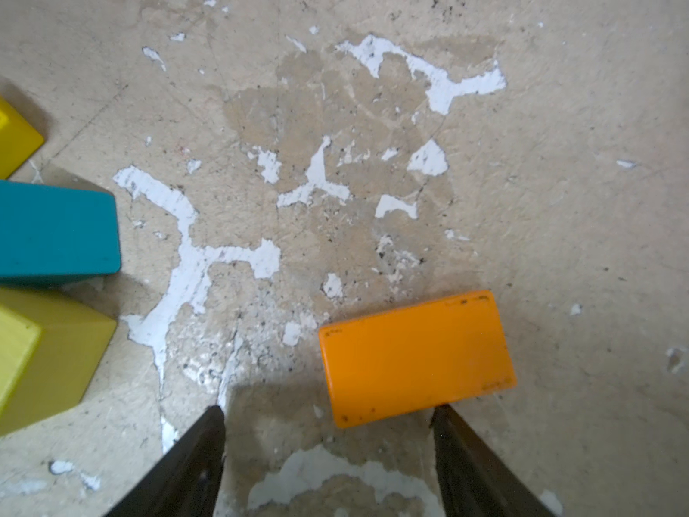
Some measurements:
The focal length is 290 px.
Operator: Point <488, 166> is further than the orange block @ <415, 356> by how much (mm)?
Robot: 26 millimetres
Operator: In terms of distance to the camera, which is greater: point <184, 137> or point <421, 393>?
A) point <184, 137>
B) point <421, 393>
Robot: A) point <184, 137>
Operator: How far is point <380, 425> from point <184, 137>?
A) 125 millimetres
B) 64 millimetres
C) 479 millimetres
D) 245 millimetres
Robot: A) 125 millimetres
